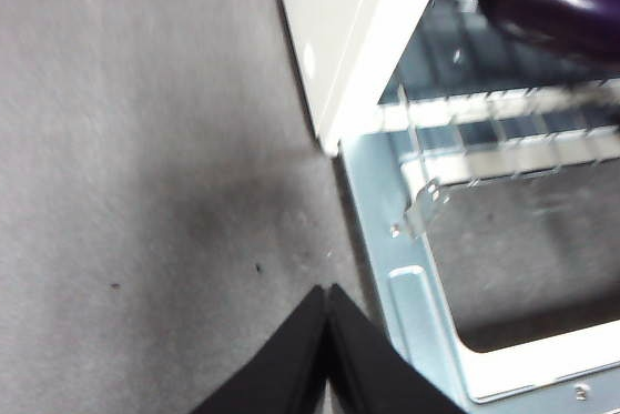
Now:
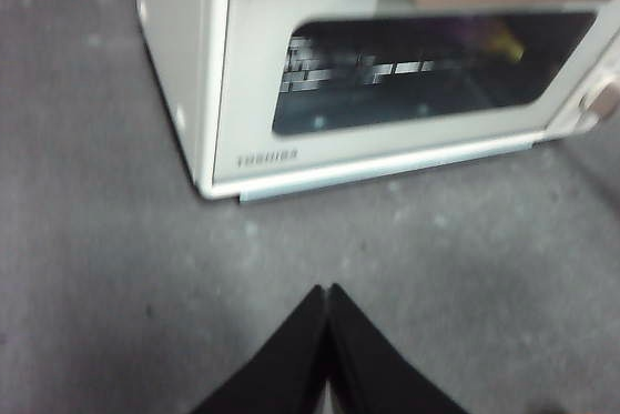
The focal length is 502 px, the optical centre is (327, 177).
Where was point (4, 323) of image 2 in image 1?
[119, 265]
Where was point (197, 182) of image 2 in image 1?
[321, 139]
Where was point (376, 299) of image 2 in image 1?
[498, 283]
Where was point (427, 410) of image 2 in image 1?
on the gripper
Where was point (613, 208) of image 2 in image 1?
out of view
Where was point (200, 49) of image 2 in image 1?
[358, 3]
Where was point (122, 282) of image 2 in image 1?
[233, 232]
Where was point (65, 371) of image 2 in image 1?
[178, 324]
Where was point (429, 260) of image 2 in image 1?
[563, 243]
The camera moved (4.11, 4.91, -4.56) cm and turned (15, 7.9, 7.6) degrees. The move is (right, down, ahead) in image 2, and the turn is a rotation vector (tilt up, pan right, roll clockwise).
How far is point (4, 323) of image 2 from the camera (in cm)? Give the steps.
Match in image 1: (119, 265)
Lens distortion: small
With the camera's turn undone = (119, 265) rotated by (-15, -7.9, -7.6) degrees = (32, 461)
Disparity in y = 461 - 323 = 138 px
Pixels from centre = 461 - 177 = 284 px
Depth = (focal length * move down - pixels from centre * move ahead) / disparity = (502 * 4.91 - 284 * (-4.56)) / 138 = (2464.82 - (-1295.04)) / 138 = 3759.86 / 138 = 27.2 cm
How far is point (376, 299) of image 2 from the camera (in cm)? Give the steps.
Match in image 1: (498, 283)
Lens distortion: small
With the camera's turn undone = (498, 283) rotated by (-15, -7.9, -7.6) degrees = (457, 403)
Disparity in y = 403 - 299 = 104 px
Pixels from centre = 403 - 177 = 226 px
Depth = (focal length * move down - pixels from centre * move ahead) / disparity = (502 * 4.91 - 226 * (-4.56)) / 104 = (2464.82 - (-1030.56)) / 104 = 3495.38 / 104 = 33.6 cm
